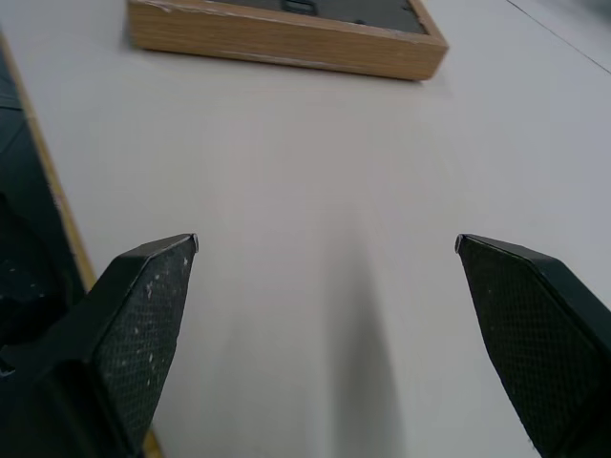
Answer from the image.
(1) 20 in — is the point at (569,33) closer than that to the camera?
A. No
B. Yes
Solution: B. Yes
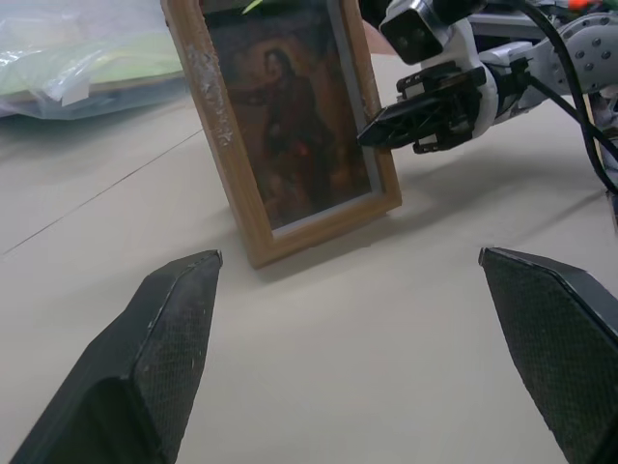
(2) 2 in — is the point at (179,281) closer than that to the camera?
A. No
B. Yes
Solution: A. No
